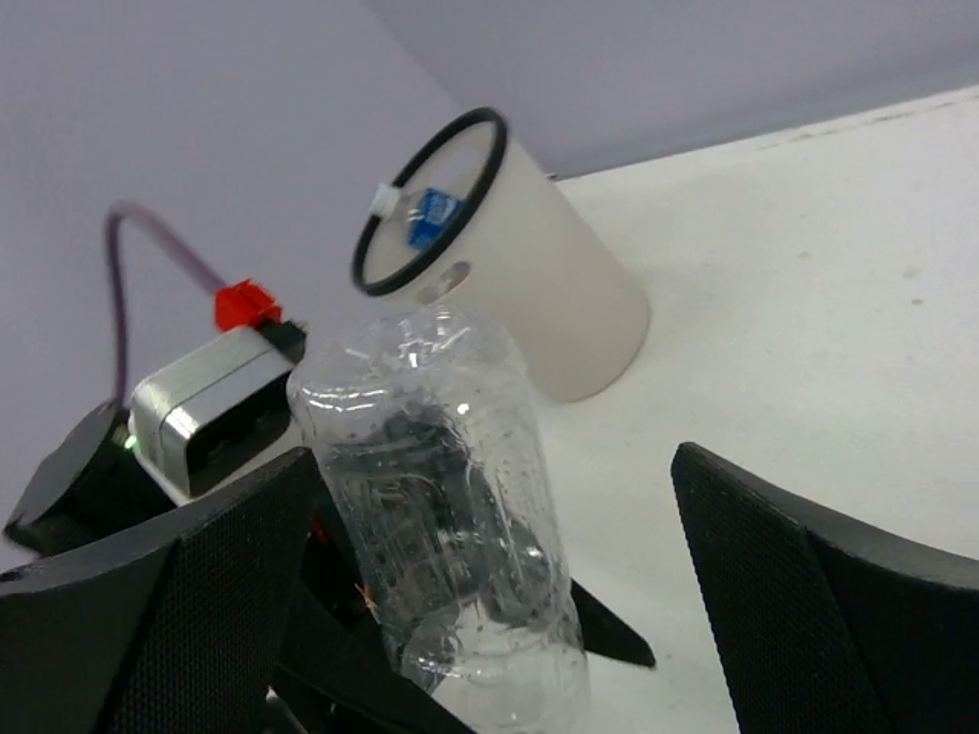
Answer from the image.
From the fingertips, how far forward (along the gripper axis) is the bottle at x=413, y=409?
0.016 metres ahead.

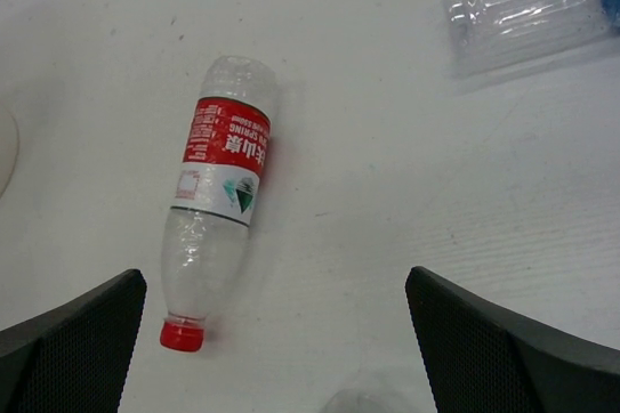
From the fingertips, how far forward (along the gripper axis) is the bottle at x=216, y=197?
0.134 metres ahead.

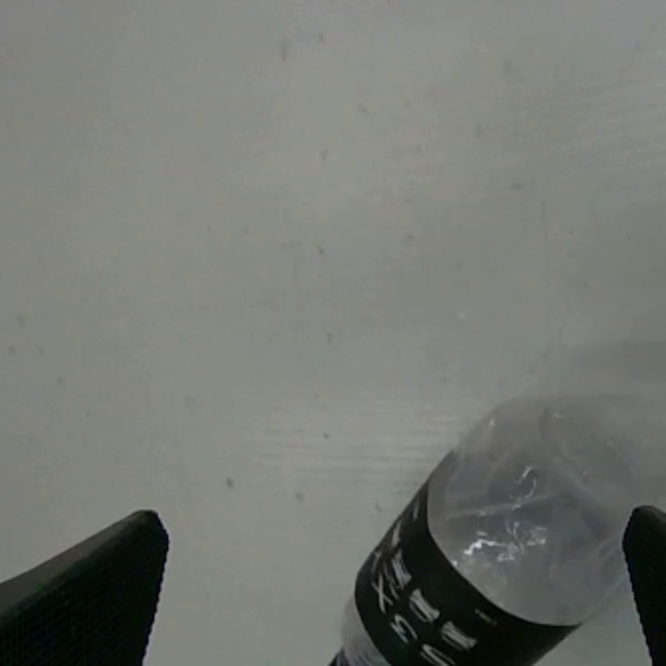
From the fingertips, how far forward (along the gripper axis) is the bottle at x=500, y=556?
0.020 metres ahead.

